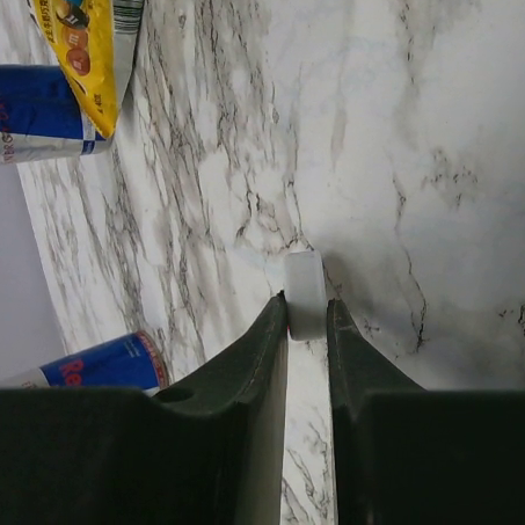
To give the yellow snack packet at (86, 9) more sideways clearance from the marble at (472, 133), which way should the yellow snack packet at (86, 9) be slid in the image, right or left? left
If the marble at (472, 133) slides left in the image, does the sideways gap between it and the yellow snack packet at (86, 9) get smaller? yes
